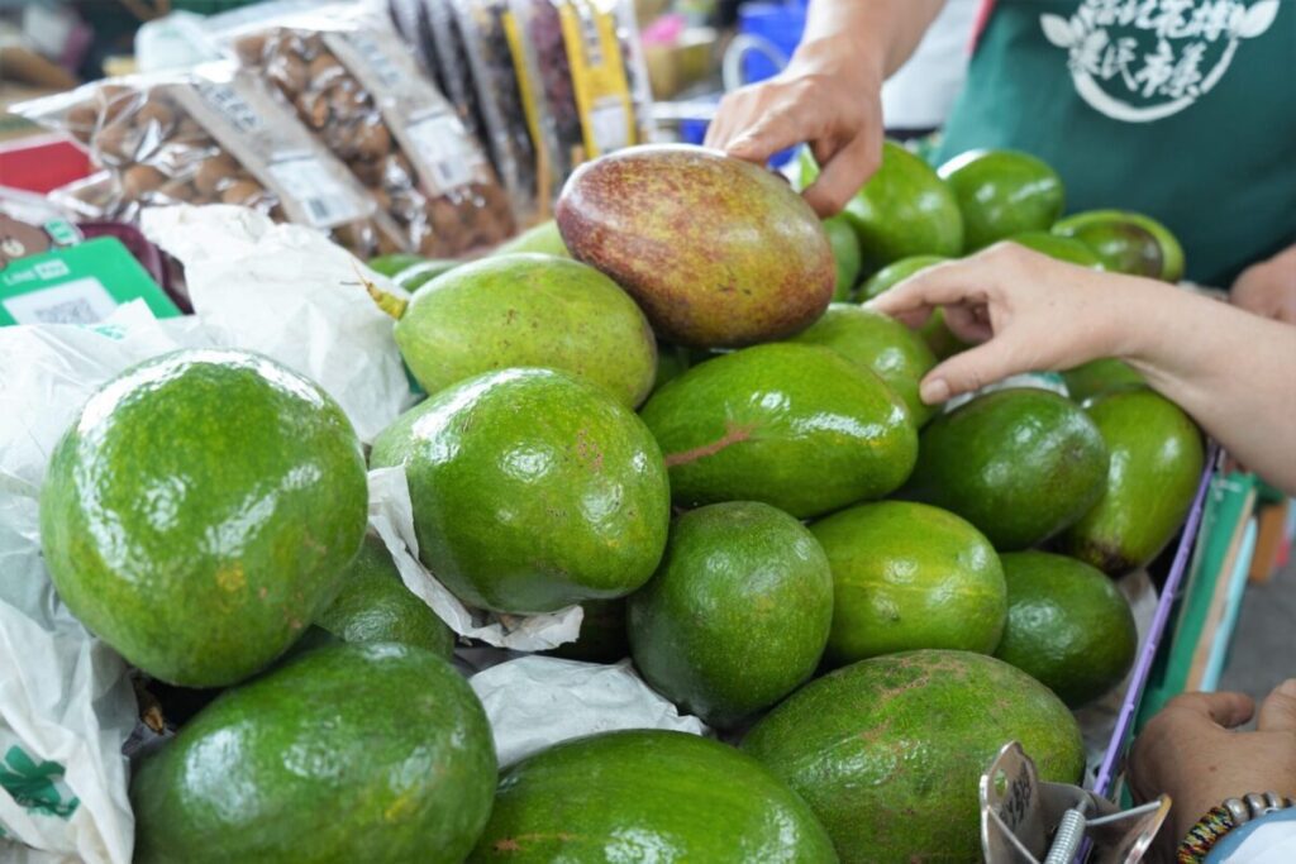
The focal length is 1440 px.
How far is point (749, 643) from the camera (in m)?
0.548
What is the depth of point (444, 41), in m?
1.169
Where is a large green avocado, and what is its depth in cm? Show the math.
Position in the image: (204, 514)
Opposite edges: (118, 650), (291, 373)
Apparent size = √((291 - 118)² + (650 - 373)²) = 327 px
True size ≈ 10.5 cm
Depth = focal length × true size / apparent size = 1440 × 10.5 / 327 = 46.2 cm
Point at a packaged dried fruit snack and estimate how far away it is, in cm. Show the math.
Position in the image: (208, 152)
Opposite edges: (18, 105), (394, 227)
Apparent size = √((394 - 18)² + (227 - 105)²) = 395 px
True size ≈ 26.3 cm
Depth = focal length × true size / apparent size = 1440 × 26.3 / 395 = 95.9 cm
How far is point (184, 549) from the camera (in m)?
0.453
